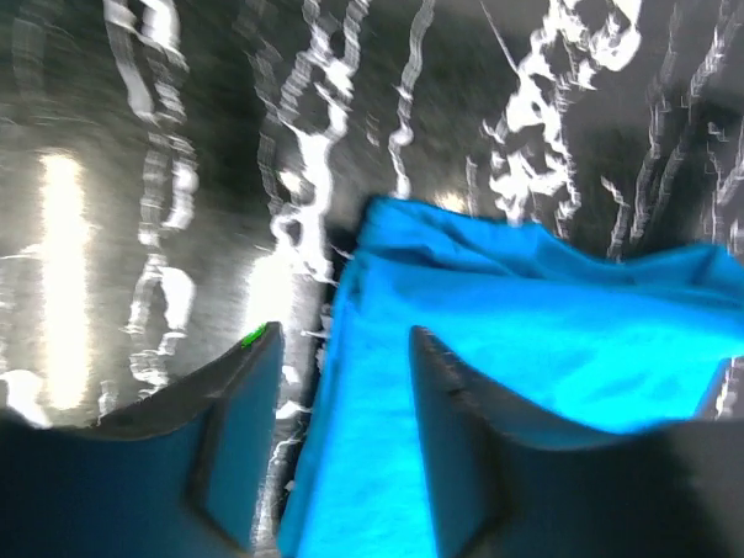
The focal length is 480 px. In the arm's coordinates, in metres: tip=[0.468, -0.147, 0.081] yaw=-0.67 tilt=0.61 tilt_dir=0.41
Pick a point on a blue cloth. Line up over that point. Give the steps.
Blue cloth: pixel (616, 346)
Going straight down, the gripper lands at: (298, 273)
Offset right in the picture: about 0.132 m
Offset up in the picture: about -0.030 m
Picture right, in the arm's axes = (cos(yaw), sin(yaw)) = (cos(-0.67), sin(-0.67)) = (0.784, -0.621)
Picture up, in the arm's axes = (-sin(yaw), cos(yaw)) = (0.621, 0.784)
Move = offset right * picture right + offset up * picture up = 0.132 * (0.784, -0.621) + (-0.030) * (0.621, 0.784) = (0.085, -0.105) m
New position = tip + move = (0.468, -0.147) + (0.085, -0.105) = (0.553, -0.252) m
Distance to move = sqrt(0.085^2 + (-0.105)^2) = 0.135 m
Lined up before moving (within 0.02 m)? 0.135 >= 0.02, so no
